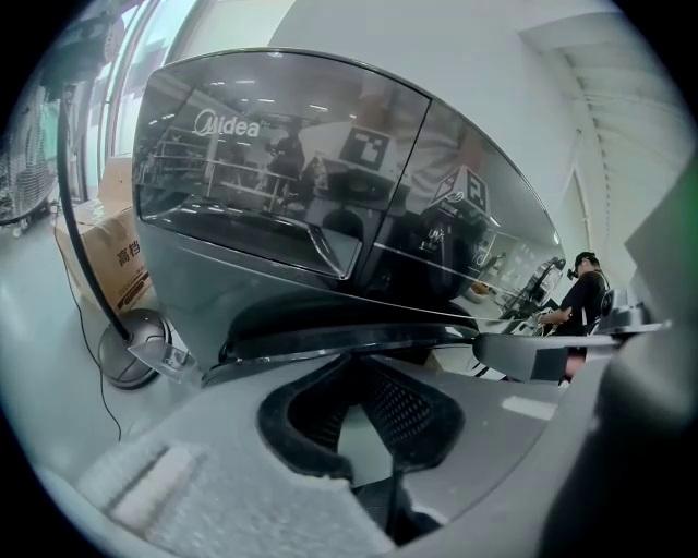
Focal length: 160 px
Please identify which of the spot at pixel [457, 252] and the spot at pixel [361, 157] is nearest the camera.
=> the spot at pixel [361, 157]
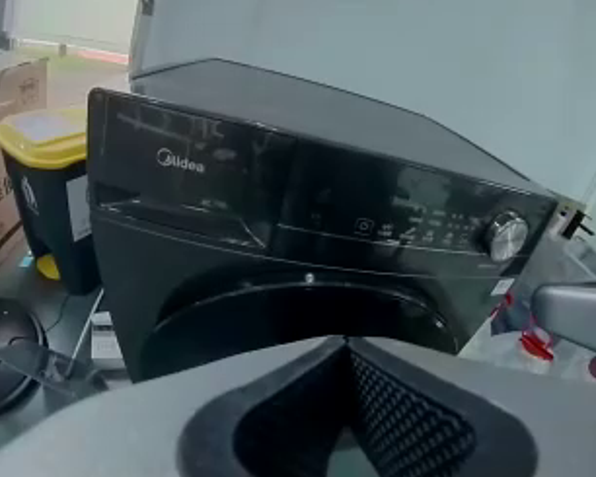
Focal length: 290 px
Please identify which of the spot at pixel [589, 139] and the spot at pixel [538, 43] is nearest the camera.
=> the spot at pixel [538, 43]
